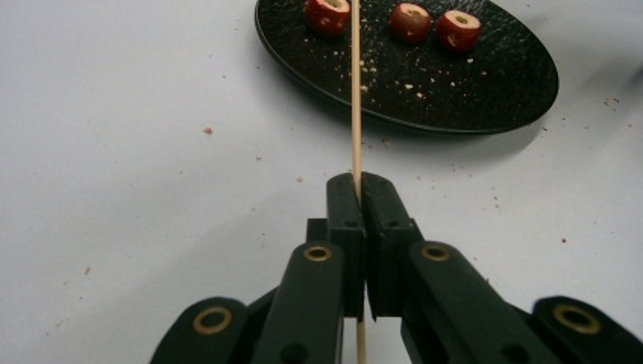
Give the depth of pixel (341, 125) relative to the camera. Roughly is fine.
It's about 8in away.
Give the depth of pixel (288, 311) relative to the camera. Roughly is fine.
It's about 2in away.
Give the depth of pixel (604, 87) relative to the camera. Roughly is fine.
It's about 10in away.
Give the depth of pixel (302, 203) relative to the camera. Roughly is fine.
It's about 6in away.
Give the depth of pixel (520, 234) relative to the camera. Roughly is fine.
It's about 6in away.
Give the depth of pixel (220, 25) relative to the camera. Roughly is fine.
It's about 9in away.
